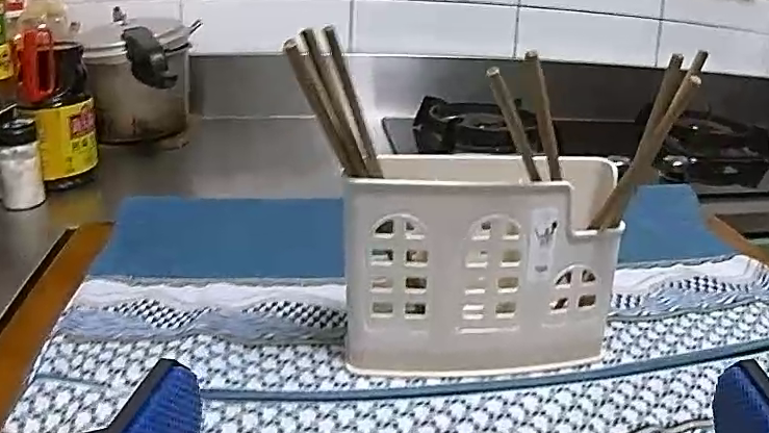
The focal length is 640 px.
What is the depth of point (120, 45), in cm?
87.5
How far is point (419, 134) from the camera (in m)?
1.092
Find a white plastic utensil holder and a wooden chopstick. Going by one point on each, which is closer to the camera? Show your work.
White plastic utensil holder: at (476, 269), depth ≈ 41.7 cm
Wooden chopstick: at (544, 109), depth ≈ 37.7 cm
Depths: 37.7 < 41.7
Closer to the camera: wooden chopstick
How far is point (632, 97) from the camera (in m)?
1.330
